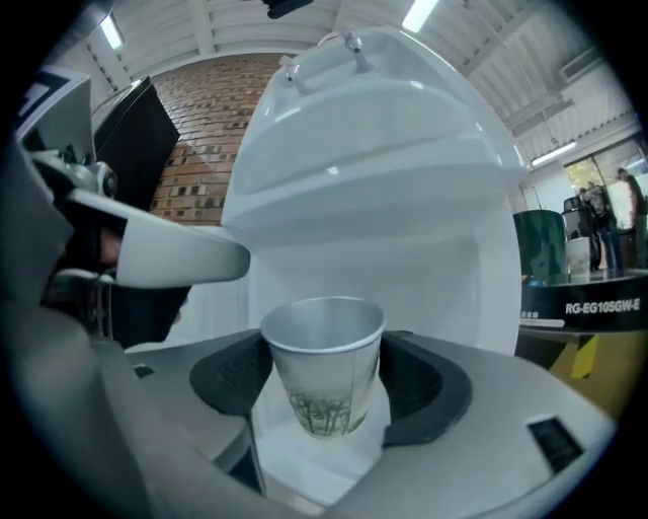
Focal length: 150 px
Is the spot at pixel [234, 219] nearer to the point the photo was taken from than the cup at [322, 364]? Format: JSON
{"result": false}

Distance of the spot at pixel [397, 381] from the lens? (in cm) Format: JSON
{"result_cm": 6.1}

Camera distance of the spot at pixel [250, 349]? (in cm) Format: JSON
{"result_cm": 6.1}

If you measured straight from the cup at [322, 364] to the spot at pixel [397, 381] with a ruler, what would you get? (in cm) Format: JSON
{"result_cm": 4.4}

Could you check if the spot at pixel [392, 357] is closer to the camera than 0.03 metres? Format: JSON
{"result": false}

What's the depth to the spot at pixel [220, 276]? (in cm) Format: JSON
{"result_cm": 8.2}

